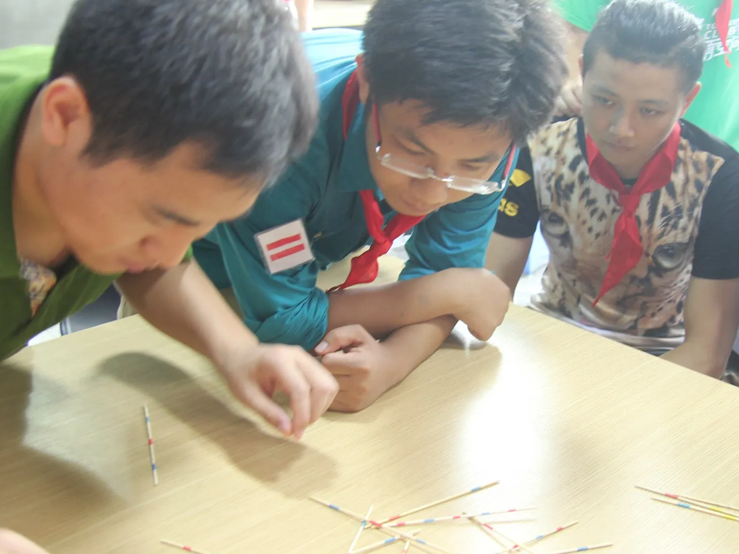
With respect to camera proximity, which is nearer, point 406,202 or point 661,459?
point 661,459

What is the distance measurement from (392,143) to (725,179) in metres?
0.90

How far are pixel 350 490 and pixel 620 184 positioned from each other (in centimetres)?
107

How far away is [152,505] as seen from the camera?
3.37 feet

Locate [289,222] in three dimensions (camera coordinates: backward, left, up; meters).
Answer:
(-1.40, 0.12, 0.08)

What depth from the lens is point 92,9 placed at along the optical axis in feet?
3.04

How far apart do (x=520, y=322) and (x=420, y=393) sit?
32cm

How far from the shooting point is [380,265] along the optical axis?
1.76 m

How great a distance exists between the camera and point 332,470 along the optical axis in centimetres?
112

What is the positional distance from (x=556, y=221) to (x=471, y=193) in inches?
26.7

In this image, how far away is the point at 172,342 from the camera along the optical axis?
1.40 meters

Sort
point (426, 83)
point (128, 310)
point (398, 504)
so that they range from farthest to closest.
point (128, 310)
point (426, 83)
point (398, 504)

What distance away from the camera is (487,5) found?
4.38ft

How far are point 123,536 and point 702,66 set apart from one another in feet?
5.34

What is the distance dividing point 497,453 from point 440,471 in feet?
0.29

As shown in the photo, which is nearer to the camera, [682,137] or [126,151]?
[126,151]

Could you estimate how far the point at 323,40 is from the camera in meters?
1.98

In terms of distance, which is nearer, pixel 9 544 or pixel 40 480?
pixel 9 544

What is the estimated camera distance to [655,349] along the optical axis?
1969mm

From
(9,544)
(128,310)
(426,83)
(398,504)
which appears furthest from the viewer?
(128,310)

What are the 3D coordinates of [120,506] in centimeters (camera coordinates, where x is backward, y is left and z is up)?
(-102, 27, -25)

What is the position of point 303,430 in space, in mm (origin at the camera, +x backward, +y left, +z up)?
(-1150, 82, -193)

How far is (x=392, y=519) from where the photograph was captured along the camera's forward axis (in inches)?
40.2
